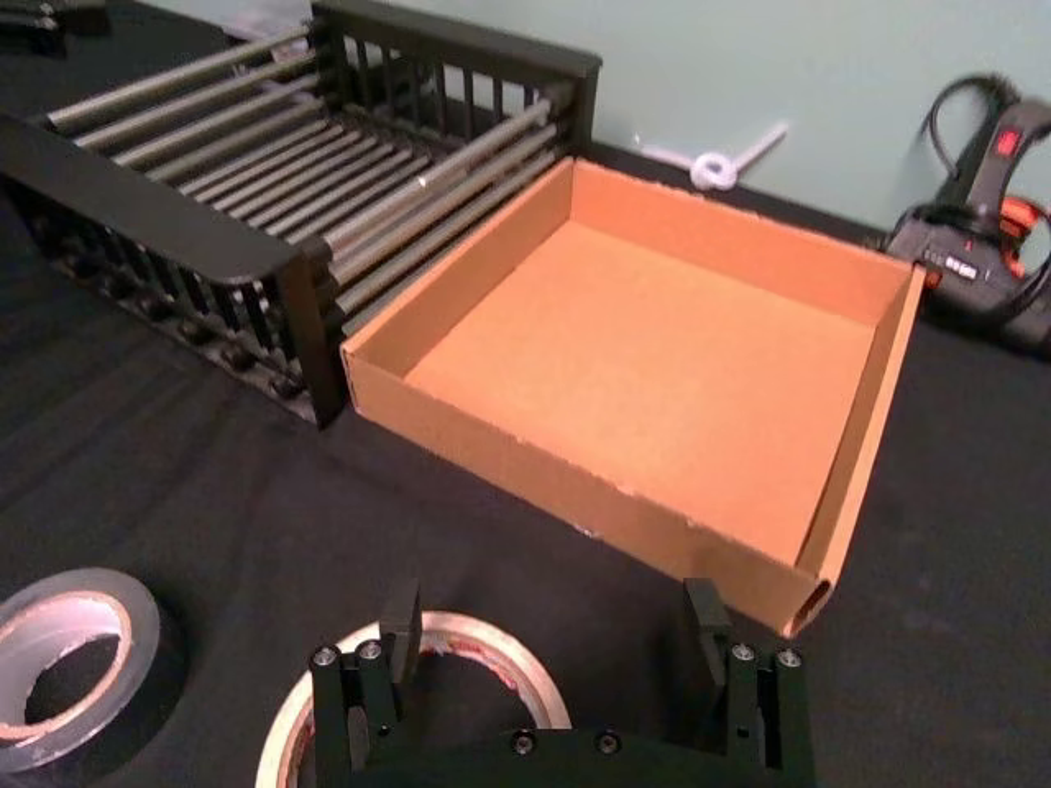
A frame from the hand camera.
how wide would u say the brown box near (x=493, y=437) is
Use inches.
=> 7.8in, roughly.
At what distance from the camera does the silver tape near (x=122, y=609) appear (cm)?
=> Depth: 19.9cm.
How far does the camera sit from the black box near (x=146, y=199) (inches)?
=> Approximately 9.8in.
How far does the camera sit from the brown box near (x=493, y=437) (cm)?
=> 24.2cm or so.
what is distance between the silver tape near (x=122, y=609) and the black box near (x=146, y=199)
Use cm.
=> 15.3cm or so.
